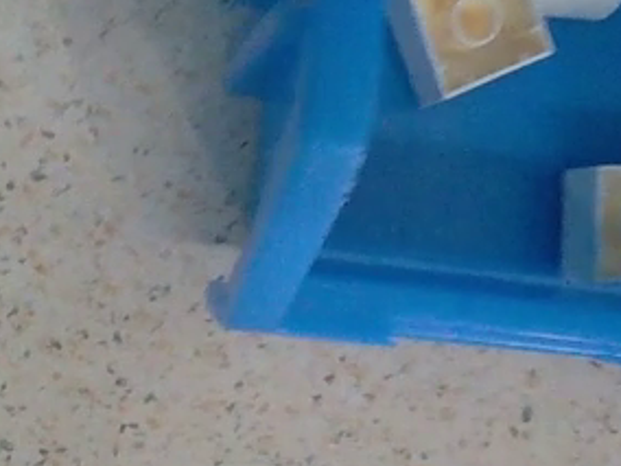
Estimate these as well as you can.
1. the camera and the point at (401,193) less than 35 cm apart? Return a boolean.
true
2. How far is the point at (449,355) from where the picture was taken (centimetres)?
Depth: 26.0 cm.
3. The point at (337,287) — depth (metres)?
0.194 m or so.
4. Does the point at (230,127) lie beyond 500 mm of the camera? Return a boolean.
false
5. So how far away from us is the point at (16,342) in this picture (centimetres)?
About 22.9 cm.
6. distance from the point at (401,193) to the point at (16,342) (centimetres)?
It comes to 11.7 cm.
